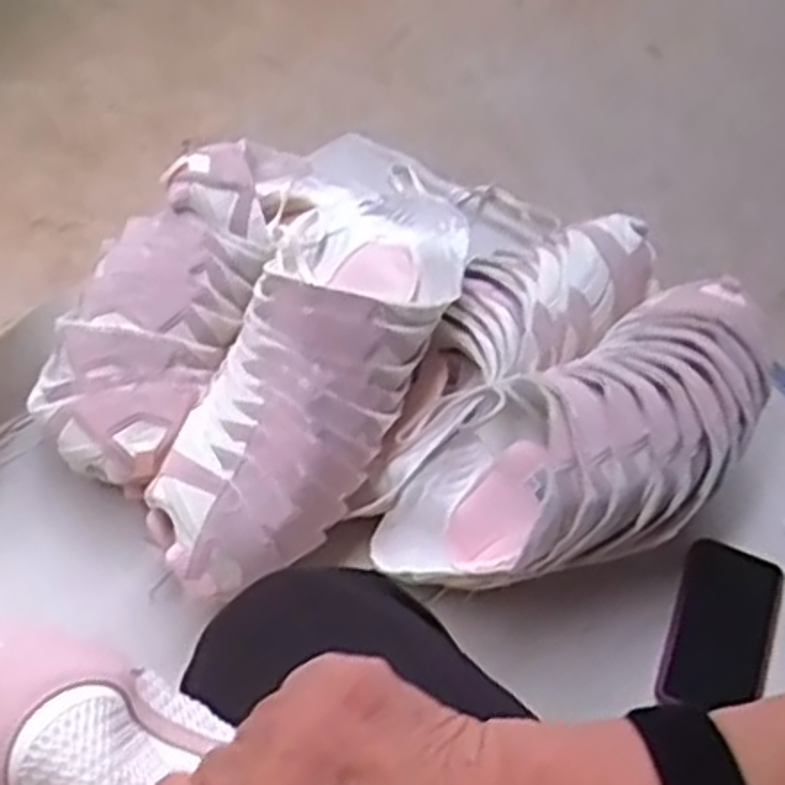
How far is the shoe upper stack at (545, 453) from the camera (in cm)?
84.5
